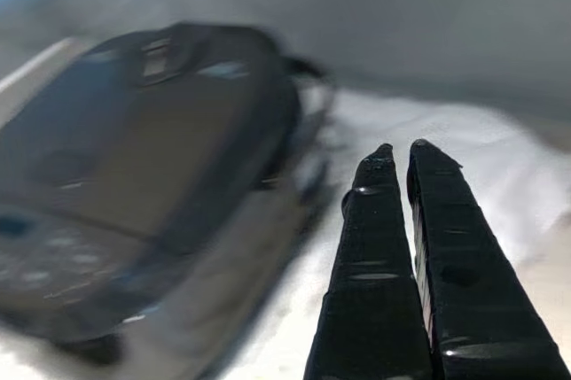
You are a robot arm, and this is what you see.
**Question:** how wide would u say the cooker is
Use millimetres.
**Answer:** Approximately 286 millimeters.

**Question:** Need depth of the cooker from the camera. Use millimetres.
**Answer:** About 431 millimeters from the camera.

